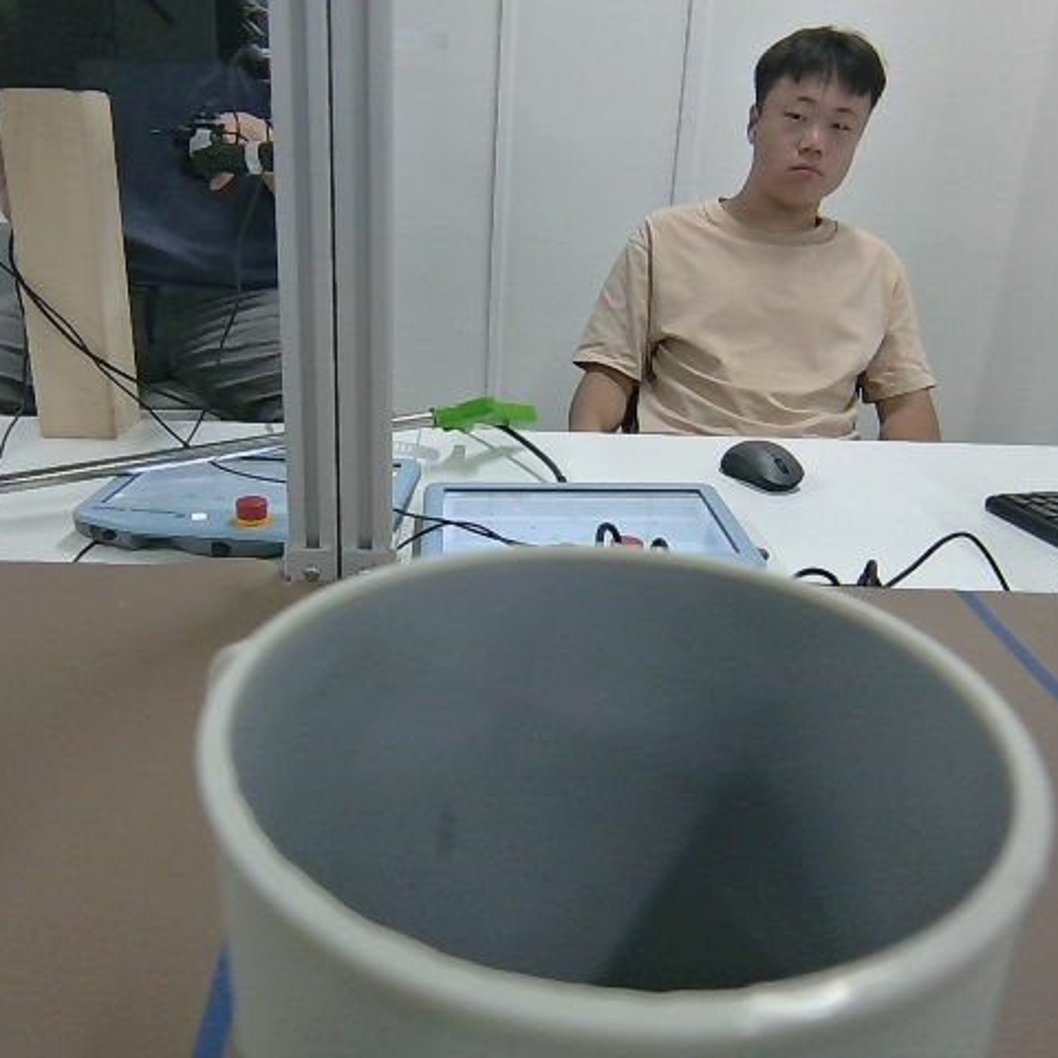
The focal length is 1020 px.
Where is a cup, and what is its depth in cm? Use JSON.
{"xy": [560, 803], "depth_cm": 14.9}
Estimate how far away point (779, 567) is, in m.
0.943
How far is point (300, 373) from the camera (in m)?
0.580
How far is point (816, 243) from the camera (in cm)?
169.6
